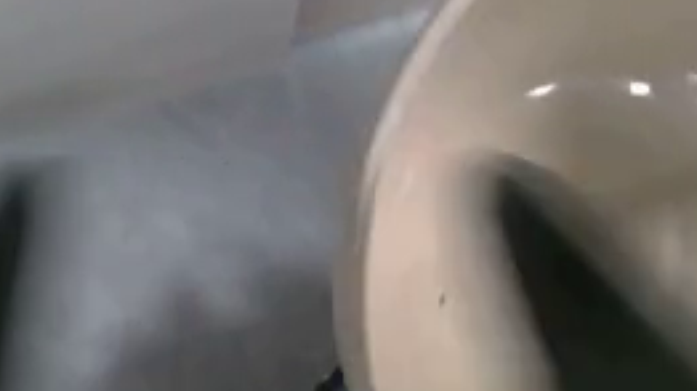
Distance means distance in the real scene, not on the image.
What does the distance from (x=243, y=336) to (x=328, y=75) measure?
0.227 m

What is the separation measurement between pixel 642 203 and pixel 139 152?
0.549 meters

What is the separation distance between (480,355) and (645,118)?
0.063m

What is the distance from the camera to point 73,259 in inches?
26.72

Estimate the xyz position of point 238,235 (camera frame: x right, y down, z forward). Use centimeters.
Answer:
(-9.3, 3.3, 70.5)

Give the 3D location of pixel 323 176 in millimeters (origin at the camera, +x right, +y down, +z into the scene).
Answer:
(-24, -15, 723)

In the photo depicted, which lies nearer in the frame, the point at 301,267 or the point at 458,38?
the point at 458,38

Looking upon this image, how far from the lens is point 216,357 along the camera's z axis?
0.691 m

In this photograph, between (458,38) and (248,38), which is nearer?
(458,38)

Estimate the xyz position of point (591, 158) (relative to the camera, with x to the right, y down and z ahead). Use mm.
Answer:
(52, -8, 202)

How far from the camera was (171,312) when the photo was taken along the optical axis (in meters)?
0.689

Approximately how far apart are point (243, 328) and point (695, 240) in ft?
1.727

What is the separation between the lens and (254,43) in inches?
22.26

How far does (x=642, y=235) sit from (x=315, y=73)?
54.7cm

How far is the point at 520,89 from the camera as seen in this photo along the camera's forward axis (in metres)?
0.191

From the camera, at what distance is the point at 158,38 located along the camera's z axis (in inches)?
19.61

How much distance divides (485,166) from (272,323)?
0.529 m

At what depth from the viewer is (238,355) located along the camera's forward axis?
69.4 centimetres

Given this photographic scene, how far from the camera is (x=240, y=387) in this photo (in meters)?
0.691

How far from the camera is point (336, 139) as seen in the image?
729 millimetres
